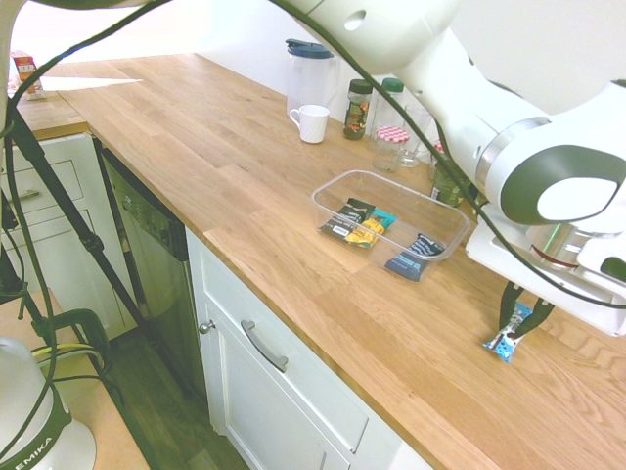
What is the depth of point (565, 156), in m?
0.32
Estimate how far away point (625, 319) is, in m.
0.41
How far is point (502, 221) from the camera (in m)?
0.48
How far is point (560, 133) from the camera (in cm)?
32.6
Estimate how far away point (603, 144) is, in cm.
32.3
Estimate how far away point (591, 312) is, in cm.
43.7
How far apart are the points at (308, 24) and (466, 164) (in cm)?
23.3
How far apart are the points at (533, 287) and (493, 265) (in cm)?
5.3
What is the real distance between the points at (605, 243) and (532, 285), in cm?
10.7
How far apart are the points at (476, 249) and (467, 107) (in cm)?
20.1
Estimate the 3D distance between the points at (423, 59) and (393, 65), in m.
0.11
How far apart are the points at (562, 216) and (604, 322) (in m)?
0.18
